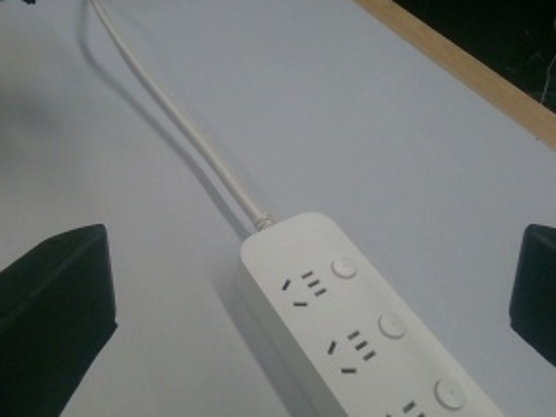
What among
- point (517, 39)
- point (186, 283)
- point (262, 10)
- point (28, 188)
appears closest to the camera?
point (186, 283)

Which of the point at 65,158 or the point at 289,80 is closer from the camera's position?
the point at 65,158

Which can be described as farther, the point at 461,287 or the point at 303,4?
the point at 303,4

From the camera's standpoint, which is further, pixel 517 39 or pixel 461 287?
pixel 517 39

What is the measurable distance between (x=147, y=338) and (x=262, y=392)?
70 millimetres

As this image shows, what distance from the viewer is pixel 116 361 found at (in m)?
0.223

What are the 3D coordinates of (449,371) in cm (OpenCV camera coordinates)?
(8.7, 8.3, 21.6)

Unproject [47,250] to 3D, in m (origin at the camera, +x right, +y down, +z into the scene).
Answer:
(-0.042, 0.008, 0.076)

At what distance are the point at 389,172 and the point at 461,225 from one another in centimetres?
7.0

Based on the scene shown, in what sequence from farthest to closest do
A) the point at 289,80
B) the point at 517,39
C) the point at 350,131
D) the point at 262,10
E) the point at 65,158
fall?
the point at 517,39, the point at 262,10, the point at 289,80, the point at 350,131, the point at 65,158

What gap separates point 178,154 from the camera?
0.333m

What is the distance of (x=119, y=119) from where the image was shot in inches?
13.76

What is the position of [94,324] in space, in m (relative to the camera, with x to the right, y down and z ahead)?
(-0.035, 0.022, 0.079)

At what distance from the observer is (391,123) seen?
40.2 centimetres

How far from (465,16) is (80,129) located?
1.751 metres

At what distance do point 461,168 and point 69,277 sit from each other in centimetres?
36.2

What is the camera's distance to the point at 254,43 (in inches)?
18.22

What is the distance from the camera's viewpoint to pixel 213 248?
28.1cm

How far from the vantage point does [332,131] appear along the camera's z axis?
382mm

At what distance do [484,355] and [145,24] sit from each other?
1.449 ft

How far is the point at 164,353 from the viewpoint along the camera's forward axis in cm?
23.0

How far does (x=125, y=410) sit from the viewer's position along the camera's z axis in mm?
209

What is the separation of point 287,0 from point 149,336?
18.37 inches
